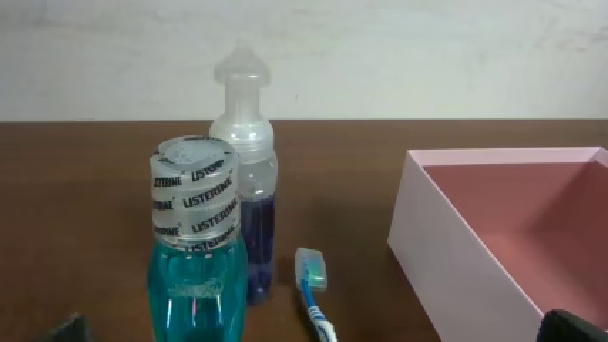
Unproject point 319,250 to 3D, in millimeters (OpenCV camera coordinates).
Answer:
(14, 68, 401)

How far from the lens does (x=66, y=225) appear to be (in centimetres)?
40.5

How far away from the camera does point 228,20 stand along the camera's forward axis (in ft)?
1.851

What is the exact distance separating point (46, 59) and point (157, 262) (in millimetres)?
475

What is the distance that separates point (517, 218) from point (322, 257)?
0.190 m

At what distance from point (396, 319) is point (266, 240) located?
11.3 cm

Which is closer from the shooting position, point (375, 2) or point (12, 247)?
point (12, 247)

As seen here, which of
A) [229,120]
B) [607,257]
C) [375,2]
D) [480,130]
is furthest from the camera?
[480,130]

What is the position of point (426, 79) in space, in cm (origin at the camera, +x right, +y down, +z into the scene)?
(17.5, -13.1, 65.4)

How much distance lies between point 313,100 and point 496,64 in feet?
0.901

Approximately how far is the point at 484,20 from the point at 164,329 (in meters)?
0.610

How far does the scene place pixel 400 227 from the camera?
38.7 centimetres

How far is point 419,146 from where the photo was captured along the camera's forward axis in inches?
23.67

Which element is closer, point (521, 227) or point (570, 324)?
point (570, 324)

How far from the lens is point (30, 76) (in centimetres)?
55.3

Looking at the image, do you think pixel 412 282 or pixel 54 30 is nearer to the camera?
pixel 412 282

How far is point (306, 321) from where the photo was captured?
330 mm

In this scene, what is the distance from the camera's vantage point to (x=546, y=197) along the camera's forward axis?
0.417 meters

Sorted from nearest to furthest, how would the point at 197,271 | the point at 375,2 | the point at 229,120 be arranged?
1. the point at 197,271
2. the point at 229,120
3. the point at 375,2

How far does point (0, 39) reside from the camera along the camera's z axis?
0.528 m

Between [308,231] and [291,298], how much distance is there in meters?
0.085

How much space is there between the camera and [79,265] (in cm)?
36.3

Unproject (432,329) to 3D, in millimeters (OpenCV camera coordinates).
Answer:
(93, 115, 330)
